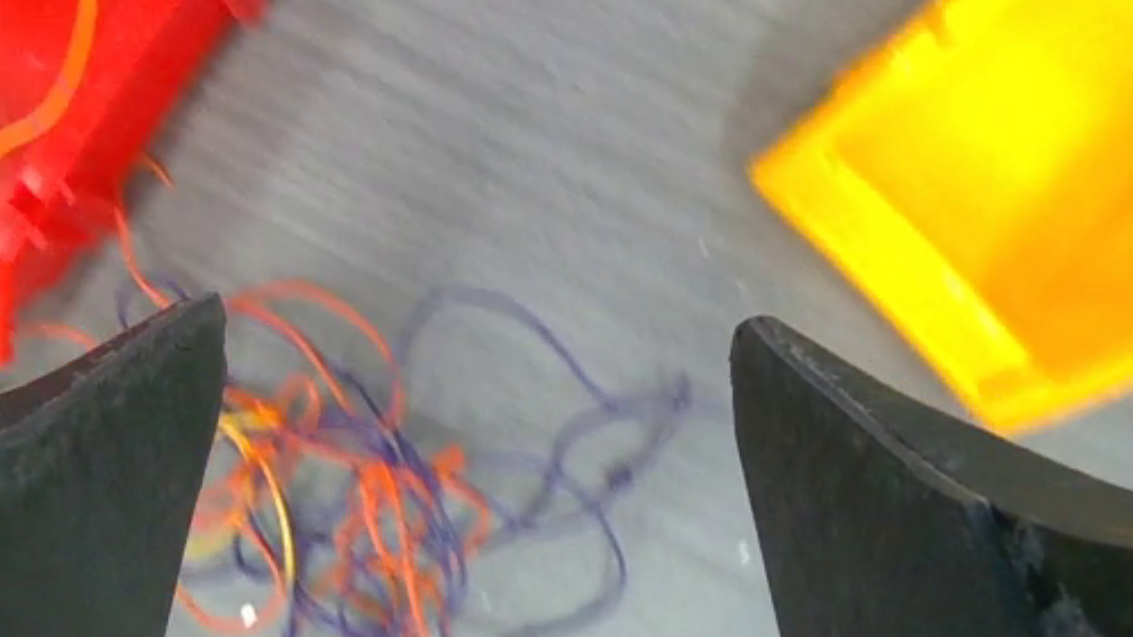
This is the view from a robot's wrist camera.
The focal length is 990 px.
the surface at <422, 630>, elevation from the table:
0.0 cm
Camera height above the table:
34.9 cm
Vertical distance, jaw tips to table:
19.8 cm
